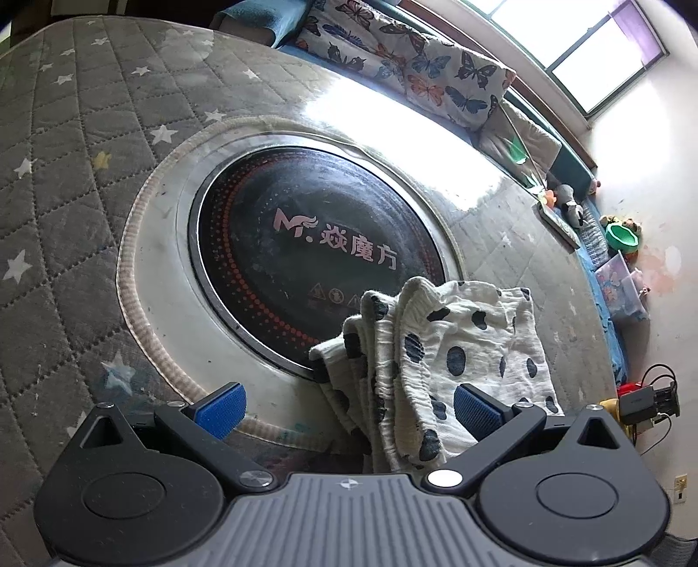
### How far is pixel (x=200, y=199) from me, looking through this camera?
0.216 m

### Tell me how far into the scene pixel (x=421, y=339) sits, measured from the camera.
0.193 m

### What's the range from the camera to pixel (x=518, y=73)?
1.751 m

### Let me know the depth of pixel (x=340, y=447).
0.187 m

### Camera-wise, pixel (x=460, y=335) or pixel (x=160, y=447), which is closer?
pixel (x=160, y=447)

### Say the depth of pixel (x=559, y=316).
0.419 m

